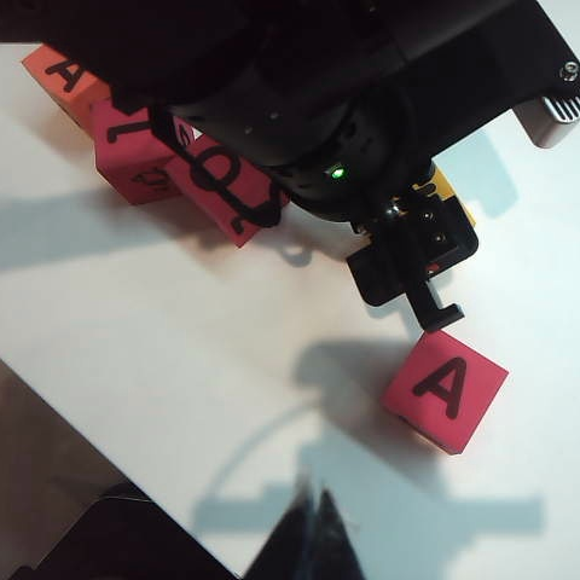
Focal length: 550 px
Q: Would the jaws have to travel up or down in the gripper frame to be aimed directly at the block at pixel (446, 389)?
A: Down.
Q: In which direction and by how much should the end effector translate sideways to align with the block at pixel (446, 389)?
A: Right by 4.8 cm.
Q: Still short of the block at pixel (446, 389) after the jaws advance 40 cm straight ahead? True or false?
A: False.
